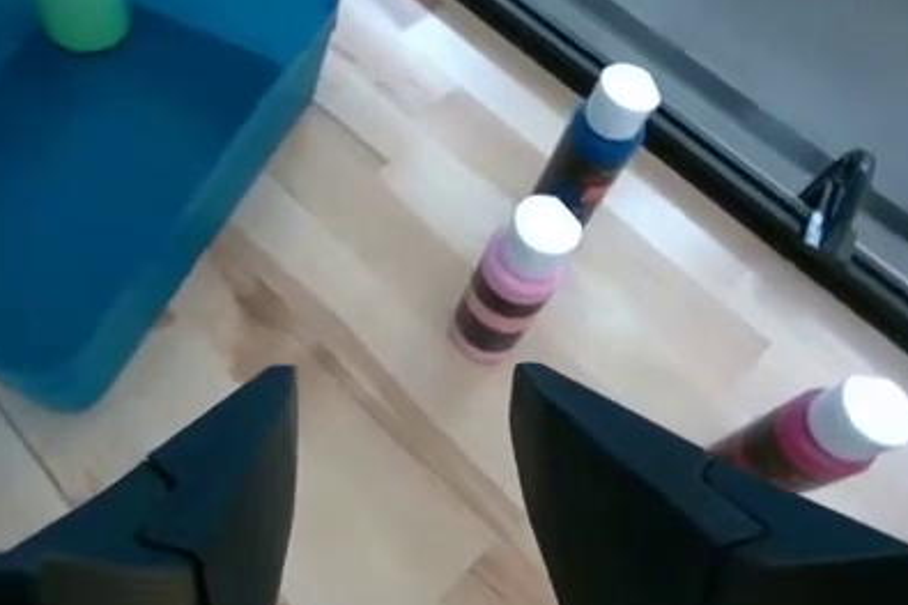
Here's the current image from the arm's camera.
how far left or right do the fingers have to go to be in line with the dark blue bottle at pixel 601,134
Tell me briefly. 10.3cm to the right, approximately.
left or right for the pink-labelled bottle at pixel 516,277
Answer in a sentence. I'd say right.
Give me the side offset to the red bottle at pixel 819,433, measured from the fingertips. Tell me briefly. Should be 16.2cm to the right.
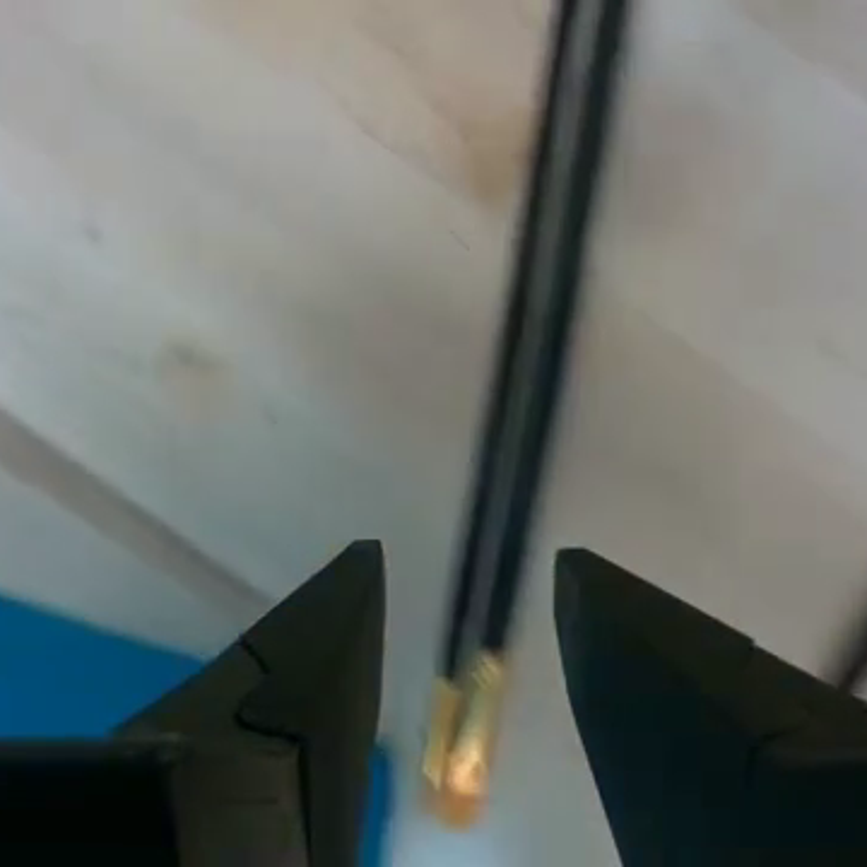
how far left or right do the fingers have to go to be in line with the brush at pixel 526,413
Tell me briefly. 1.2cm to the right, approximately.
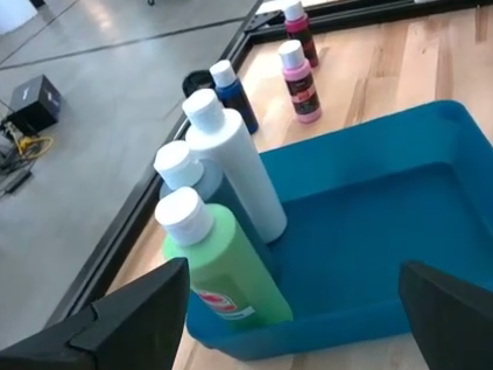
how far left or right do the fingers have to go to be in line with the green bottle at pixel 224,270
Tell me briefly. 3.2cm to the left, approximately.
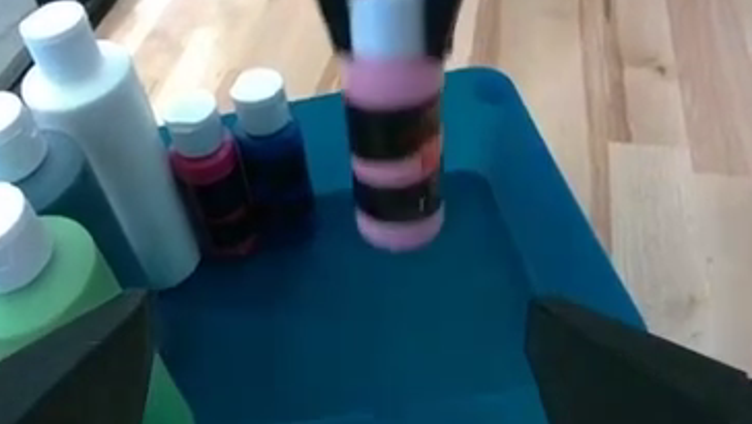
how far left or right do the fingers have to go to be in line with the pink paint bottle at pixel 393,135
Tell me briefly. 2.7cm to the right, approximately.
